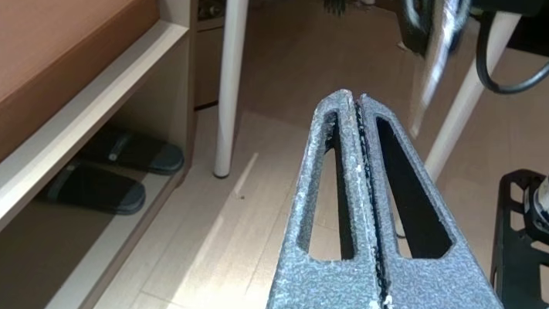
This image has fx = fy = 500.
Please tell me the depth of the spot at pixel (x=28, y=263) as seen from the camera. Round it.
approximately 98 centimetres

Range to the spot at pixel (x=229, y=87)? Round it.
approximately 109 centimetres

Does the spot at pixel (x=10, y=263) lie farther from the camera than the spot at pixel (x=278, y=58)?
no

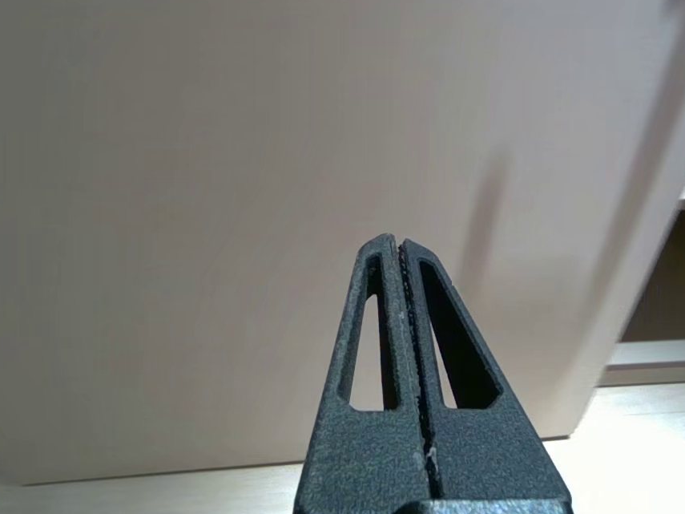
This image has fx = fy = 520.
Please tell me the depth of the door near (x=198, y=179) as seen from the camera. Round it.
approximately 53 centimetres

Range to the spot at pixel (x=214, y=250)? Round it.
approximately 58 centimetres

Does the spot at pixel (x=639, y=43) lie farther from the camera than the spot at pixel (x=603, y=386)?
no

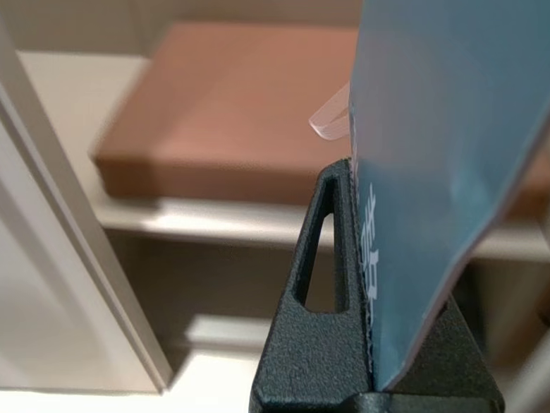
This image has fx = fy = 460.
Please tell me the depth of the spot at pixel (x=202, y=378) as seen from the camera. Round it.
approximately 99 centimetres

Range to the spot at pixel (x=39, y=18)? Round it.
approximately 105 centimetres

